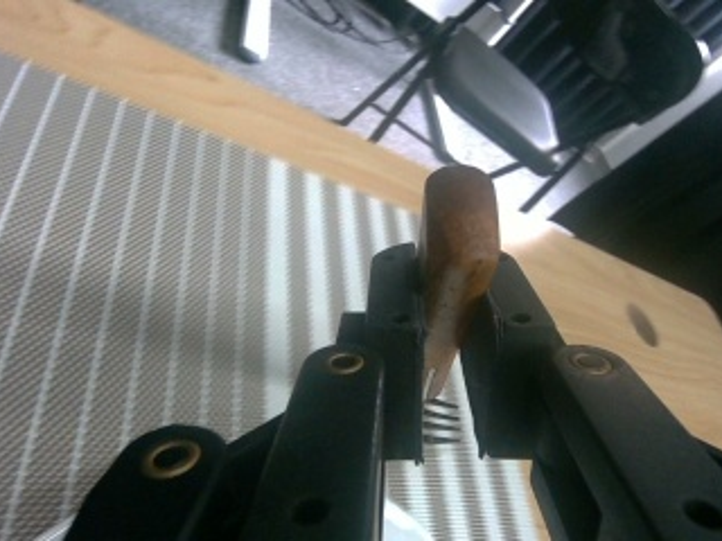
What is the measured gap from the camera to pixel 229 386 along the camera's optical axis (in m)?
0.198

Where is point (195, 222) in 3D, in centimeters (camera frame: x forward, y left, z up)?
(23.1, 7.6, 2.2)

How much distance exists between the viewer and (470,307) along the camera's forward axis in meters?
0.088

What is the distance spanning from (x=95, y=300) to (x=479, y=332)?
15.7 centimetres

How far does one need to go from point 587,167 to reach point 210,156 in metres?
2.468

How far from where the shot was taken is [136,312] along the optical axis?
0.635ft

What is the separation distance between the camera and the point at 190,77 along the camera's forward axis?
28.0cm

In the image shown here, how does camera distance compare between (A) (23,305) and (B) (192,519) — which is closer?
(B) (192,519)

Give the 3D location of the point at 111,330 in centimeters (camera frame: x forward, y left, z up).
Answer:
(18.5, 9.1, -2.2)

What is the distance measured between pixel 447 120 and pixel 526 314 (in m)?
1.875

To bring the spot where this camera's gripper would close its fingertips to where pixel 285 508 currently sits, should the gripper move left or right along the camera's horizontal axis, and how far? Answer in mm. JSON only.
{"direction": "left", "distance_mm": 25}

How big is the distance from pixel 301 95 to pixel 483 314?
1.443m

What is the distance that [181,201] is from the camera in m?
0.232

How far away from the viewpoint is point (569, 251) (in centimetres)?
45.5

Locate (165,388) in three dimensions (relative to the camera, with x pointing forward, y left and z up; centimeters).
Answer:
(18.5, 7.1, -4.4)

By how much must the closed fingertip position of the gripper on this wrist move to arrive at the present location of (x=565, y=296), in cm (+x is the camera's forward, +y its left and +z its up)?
(29.0, -15.6, -1.4)

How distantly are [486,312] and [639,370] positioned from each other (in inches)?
15.87

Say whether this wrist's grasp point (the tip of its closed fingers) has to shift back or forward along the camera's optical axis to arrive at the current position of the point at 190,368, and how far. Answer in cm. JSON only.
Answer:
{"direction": "forward", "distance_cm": 8.1}

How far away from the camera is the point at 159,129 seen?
0.248m

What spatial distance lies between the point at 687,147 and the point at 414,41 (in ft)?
4.046

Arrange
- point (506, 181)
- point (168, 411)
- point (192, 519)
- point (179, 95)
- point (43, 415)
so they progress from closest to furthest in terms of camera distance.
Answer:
1. point (192, 519)
2. point (43, 415)
3. point (168, 411)
4. point (179, 95)
5. point (506, 181)

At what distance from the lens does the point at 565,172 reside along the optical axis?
1.139 meters

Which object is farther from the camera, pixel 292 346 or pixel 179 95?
pixel 179 95

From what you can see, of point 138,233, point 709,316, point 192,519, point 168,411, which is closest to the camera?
point 192,519

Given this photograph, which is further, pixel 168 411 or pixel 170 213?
pixel 170 213

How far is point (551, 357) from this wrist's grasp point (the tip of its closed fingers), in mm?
44

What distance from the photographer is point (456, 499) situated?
0.758 ft
